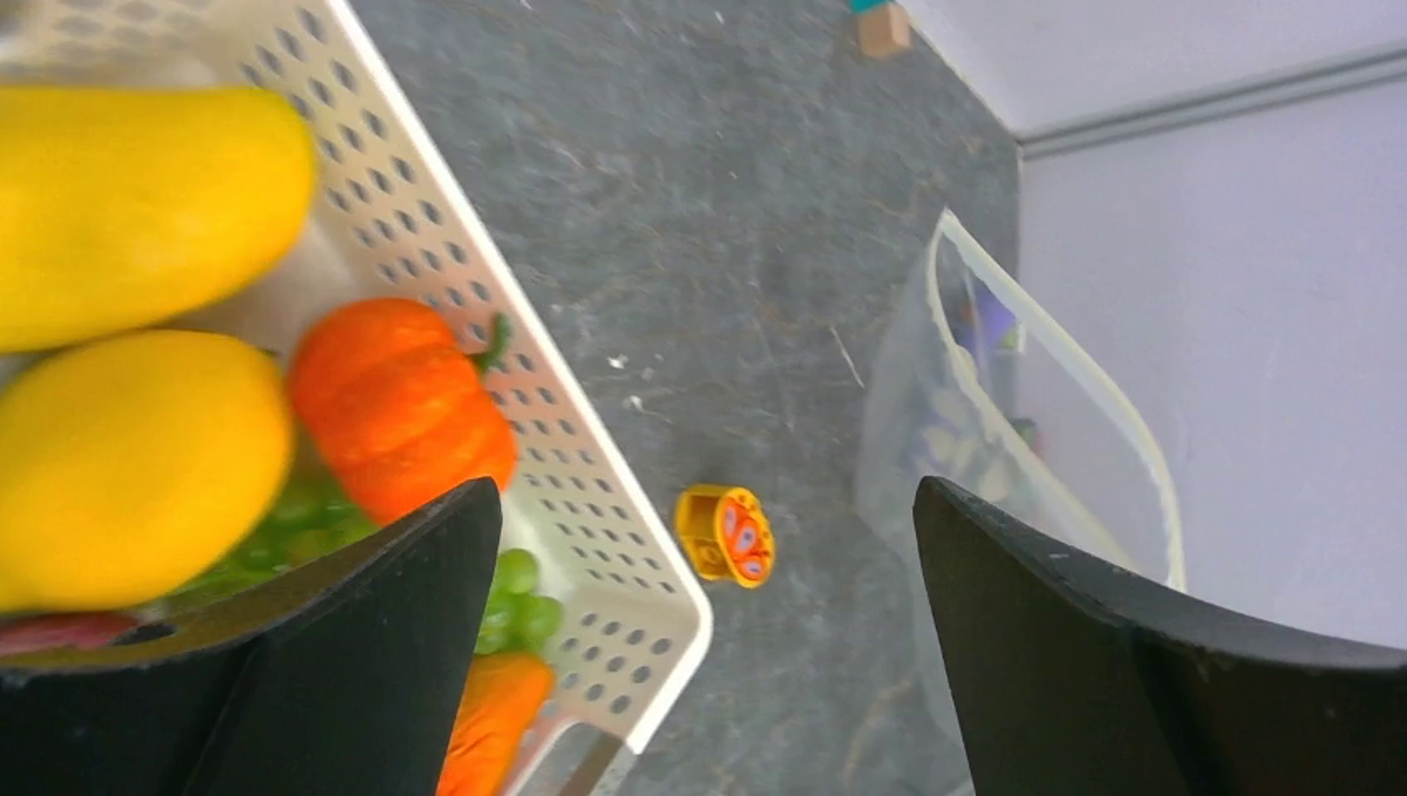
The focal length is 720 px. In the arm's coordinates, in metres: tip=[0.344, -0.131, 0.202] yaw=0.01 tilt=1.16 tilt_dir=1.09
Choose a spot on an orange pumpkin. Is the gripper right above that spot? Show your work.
Orange pumpkin: at (399, 407)
Where the gripper would land: (345, 468)
Error right in the image: about -0.015 m, after correcting for the viewing angle (in raw pixels, the point is right of the landing spot)
Error up in the image: about 0.021 m
Image right, in the arm's axes = (cos(yaw), sin(yaw)) = (cos(0.01), sin(0.01)) = (1.000, 0.010)
Image up, in the arm's axes = (-sin(yaw), cos(yaw)) = (-0.010, 1.000)
Move = error right * image right + error up * image up = -0.015 * (1.000, 0.010) + 0.021 * (-0.010, 1.000) = (-0.015, 0.021) m
New position = tip + move = (0.344, -0.131) + (-0.015, 0.021) = (0.329, -0.110) m
Distance to move = sqrt((-0.015)^2 + 0.021^2) = 0.026 m
Lined up (within 0.02 m)? 0.026 >= 0.02, so no
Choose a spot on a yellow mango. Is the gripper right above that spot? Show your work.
Yellow mango: at (133, 199)
Where the gripper would land: (345, 468)
Error right in the image: about -0.077 m
Error up in the image: about 0.074 m
Image right, in the arm's axes = (cos(yaw), sin(yaw)) = (cos(0.01), sin(0.01)) = (1.000, 0.010)
Image up, in the arm's axes = (-sin(yaw), cos(yaw)) = (-0.010, 1.000)
Move = error right * image right + error up * image up = -0.077 * (1.000, 0.010) + 0.074 * (-0.010, 1.000) = (-0.078, 0.073) m
New position = tip + move = (0.344, -0.131) + (-0.078, 0.073) = (0.266, -0.058) m
Distance to move = sqrt((-0.078)^2 + 0.073^2) = 0.107 m
Lined up (within 0.02 m)? 0.107 >= 0.02, so no
